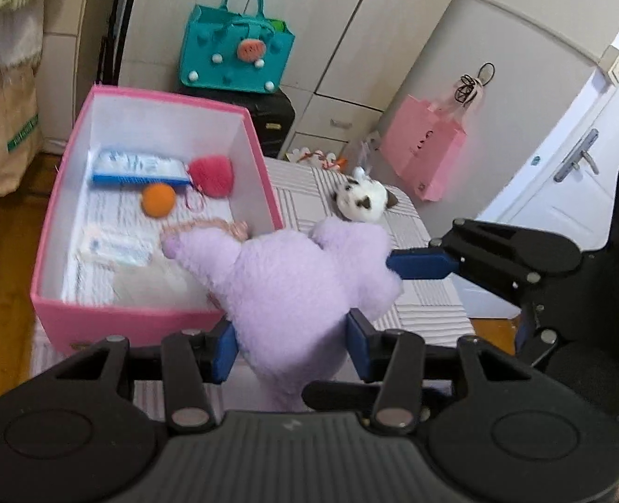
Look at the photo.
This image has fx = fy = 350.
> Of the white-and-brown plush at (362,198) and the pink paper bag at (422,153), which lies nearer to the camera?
The white-and-brown plush
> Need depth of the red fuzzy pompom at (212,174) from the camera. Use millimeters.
Roughly 428 millimeters
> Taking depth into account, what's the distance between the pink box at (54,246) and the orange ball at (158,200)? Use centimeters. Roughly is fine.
Roughly 15 centimeters
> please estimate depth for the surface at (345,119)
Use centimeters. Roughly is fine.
Roughly 135 centimeters
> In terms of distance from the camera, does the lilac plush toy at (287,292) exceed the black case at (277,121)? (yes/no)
No
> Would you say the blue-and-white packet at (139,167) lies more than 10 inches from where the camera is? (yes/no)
Yes
